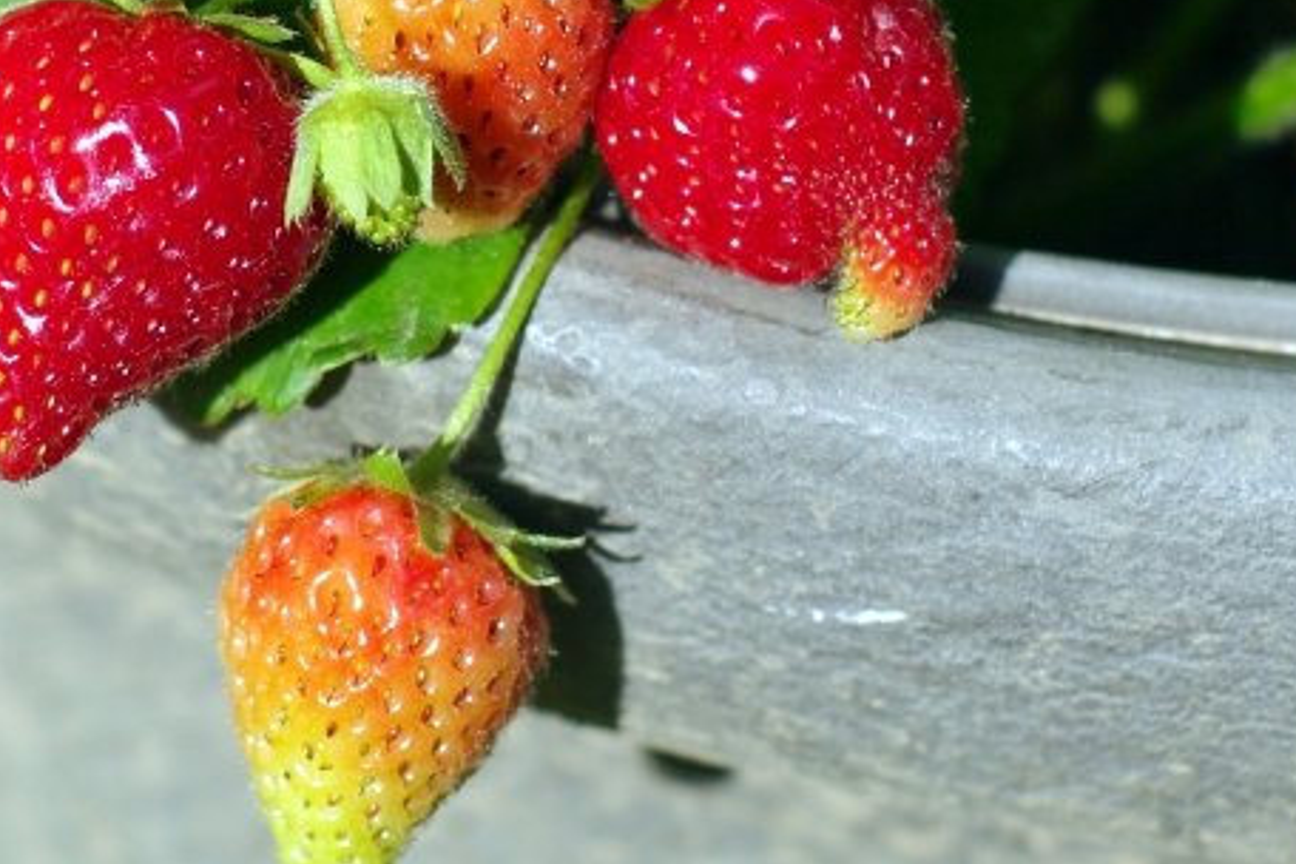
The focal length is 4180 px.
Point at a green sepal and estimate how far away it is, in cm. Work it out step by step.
Location: (433, 510)
Edge pixels: (262, 467), (575, 549)
Size in pixels = √((575 − 262)² + (549 − 467)²) = 324 px
True size ≈ 2.6 cm
Distance = focal length × true size / size in pixels = 4180 × 2.6 / 324 = 33.5 cm
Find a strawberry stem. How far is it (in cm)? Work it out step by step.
Location: (510, 328)
Edge pixels: (424, 487), (592, 163)
Size in pixels = √((592 − 424)² + (487 − 163)²) = 365 px
True size ≈ 3.0 cm
Distance = focal length × true size / size in pixels = 4180 × 3.0 / 365 = 34.4 cm
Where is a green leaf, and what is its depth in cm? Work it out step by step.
Location: (353, 322)
Edge pixels: (177, 407), (524, 240)
Size in pixels = √((524 − 177)² + (407 − 240)²) = 385 px
True size ≈ 3.2 cm
Distance = focal length × true size / size in pixels = 4180 × 3.2 / 385 = 34.7 cm
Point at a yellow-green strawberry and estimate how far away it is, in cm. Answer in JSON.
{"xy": [373, 669], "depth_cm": 33.8}
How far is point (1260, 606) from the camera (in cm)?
33.7
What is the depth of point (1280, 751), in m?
0.350
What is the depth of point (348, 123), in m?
0.322
